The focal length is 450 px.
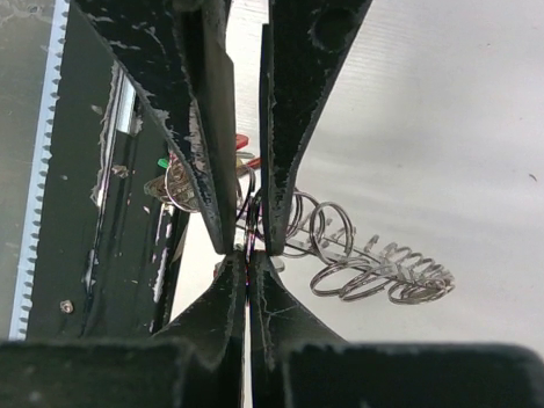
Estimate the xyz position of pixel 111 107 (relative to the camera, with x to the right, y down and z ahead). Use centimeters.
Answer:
(-12.9, -7.8, 35.9)

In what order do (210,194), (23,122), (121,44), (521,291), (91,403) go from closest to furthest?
(91,403)
(121,44)
(210,194)
(521,291)
(23,122)

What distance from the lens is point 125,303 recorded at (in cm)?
37.5

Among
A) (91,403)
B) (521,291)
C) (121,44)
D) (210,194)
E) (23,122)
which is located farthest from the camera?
(23,122)

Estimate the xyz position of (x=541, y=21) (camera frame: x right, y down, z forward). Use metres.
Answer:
(0.190, -0.129, 0.325)

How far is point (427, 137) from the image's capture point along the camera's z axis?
0.34 metres

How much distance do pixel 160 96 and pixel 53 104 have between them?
1.034 feet

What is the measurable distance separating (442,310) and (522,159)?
0.13 meters

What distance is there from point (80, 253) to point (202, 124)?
1.027 ft

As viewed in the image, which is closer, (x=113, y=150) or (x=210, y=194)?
(x=210, y=194)

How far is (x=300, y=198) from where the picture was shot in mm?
338

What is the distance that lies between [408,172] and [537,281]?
126mm

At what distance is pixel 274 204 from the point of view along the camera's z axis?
0.402ft

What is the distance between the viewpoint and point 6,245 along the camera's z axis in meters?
0.38

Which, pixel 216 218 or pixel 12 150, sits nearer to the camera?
pixel 216 218

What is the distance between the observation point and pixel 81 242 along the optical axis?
0.37 meters

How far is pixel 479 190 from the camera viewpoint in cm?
34.1

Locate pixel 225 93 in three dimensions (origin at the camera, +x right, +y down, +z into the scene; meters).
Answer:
(-0.013, -0.031, 0.128)

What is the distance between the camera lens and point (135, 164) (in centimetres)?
36.3

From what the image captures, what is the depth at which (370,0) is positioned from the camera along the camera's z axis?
75mm

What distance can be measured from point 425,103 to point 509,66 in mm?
63

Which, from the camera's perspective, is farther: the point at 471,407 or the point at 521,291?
the point at 521,291

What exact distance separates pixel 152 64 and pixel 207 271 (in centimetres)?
29.4
